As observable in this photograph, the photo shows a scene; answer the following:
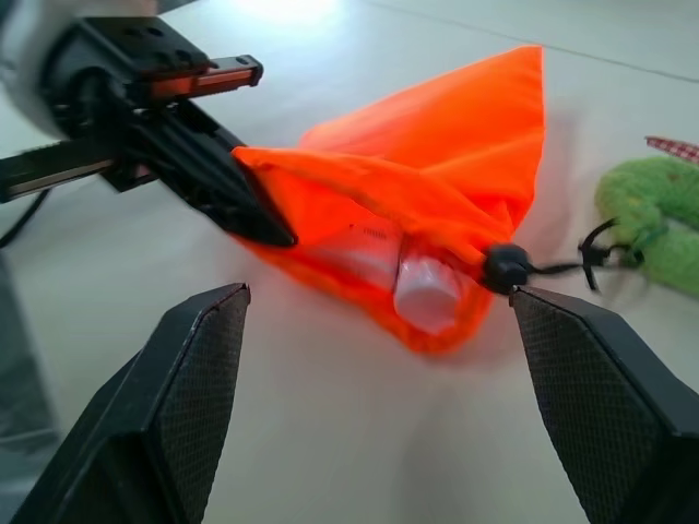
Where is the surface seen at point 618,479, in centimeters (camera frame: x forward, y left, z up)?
(6.3, -4.1, -3.2)

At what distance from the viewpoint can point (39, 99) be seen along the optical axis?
0.513 ft

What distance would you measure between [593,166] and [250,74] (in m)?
0.18

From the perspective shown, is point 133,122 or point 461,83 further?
point 461,83

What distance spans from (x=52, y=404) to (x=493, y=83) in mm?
256

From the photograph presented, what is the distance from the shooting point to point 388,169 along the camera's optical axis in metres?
0.14

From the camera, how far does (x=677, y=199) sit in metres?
0.19

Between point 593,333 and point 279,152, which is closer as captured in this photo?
point 593,333

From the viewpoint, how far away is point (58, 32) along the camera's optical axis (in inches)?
5.88

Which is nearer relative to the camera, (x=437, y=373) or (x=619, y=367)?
(x=619, y=367)

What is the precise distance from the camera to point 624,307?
0.551 ft

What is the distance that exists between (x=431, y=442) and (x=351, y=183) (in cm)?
8.9

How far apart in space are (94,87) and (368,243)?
0.11 m

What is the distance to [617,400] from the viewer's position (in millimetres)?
64

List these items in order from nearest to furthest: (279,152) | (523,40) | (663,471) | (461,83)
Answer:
(663,471) → (279,152) → (461,83) → (523,40)

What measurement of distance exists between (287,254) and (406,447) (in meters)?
0.08

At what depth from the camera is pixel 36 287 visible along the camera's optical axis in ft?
0.77

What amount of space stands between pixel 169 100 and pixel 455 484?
16.5cm

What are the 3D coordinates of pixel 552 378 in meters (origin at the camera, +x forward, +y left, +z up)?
(0.083, -0.040, -0.023)

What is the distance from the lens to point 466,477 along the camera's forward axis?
13.0 centimetres

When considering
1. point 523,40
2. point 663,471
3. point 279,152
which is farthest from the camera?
point 523,40

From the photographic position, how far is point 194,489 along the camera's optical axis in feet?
0.22

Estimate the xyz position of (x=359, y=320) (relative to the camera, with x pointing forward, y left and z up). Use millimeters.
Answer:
(183, -7, -25)
